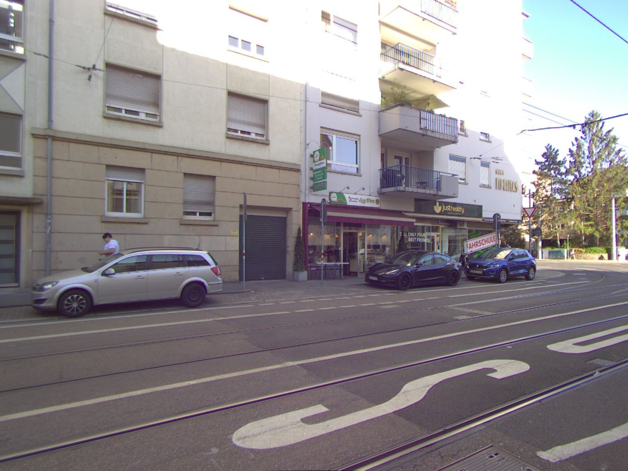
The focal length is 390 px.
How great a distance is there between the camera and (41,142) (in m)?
11.7

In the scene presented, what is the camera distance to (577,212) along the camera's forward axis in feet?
186

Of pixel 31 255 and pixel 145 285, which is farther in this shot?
pixel 31 255

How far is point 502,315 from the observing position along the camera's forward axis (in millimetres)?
8101

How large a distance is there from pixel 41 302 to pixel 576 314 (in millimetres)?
11636

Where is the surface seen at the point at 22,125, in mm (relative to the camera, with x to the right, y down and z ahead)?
(-8602, -3125, 11512)

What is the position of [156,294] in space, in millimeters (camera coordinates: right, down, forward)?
(-4007, 1448, 9819)

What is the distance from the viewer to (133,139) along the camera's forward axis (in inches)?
512

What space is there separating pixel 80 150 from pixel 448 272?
47.1ft

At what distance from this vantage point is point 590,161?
51.8m

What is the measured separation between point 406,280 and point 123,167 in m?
10.8

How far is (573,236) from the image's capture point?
64.7m

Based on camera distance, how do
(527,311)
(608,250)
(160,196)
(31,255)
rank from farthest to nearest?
(608,250), (160,196), (31,255), (527,311)

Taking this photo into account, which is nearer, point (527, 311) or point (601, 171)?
point (527, 311)

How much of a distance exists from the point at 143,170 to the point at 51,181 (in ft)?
8.72

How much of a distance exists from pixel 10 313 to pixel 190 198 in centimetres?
671

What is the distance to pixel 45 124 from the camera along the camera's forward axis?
38.5ft

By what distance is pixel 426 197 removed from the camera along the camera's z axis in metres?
21.2

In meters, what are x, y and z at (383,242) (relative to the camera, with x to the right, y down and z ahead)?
(3.72, 0.35, 20.78)

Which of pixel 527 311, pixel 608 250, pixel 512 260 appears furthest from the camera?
pixel 608 250

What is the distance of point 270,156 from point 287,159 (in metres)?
0.78

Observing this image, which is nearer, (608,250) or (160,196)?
(160,196)

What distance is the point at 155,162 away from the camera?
1349 cm
